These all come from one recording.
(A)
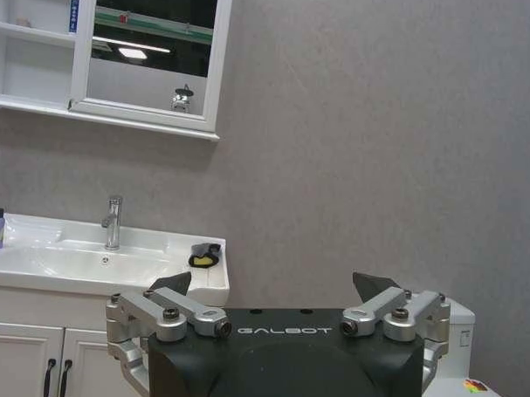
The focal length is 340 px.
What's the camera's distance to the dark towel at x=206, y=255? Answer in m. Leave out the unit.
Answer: 1.11
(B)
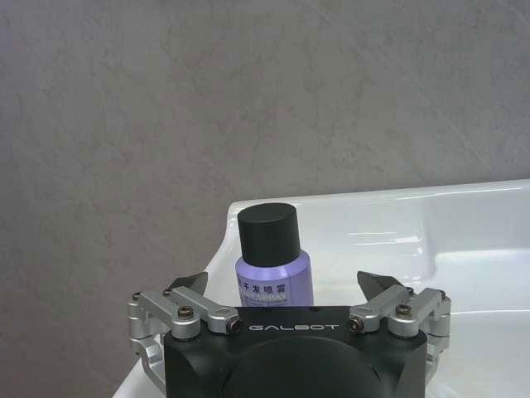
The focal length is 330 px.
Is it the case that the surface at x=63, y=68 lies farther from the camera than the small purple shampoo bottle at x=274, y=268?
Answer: yes
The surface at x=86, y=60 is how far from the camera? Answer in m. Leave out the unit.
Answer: 0.38
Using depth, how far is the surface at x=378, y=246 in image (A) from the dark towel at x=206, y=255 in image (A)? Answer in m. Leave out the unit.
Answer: 0.72
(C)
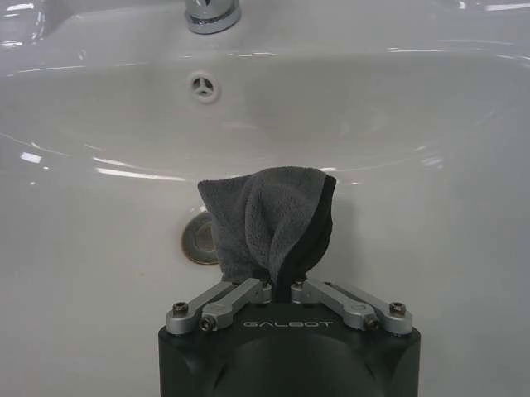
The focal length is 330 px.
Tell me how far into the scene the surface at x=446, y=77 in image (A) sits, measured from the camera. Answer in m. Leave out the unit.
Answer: 1.36
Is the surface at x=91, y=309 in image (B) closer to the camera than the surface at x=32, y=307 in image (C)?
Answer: no
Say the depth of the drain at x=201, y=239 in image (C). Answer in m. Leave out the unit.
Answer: 0.31
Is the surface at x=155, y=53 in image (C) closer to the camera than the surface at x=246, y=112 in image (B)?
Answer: yes
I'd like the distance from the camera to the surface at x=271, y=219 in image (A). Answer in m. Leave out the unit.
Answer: 1.33
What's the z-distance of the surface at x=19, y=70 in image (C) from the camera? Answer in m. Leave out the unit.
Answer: 0.30
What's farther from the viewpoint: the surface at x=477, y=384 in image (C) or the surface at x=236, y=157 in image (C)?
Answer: surface at x=236, y=157 in image (C)
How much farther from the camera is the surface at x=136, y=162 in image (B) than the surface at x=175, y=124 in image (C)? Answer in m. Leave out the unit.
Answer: 0.11
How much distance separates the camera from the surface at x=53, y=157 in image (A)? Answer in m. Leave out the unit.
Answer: 1.18
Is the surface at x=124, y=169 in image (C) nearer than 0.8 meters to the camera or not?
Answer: yes
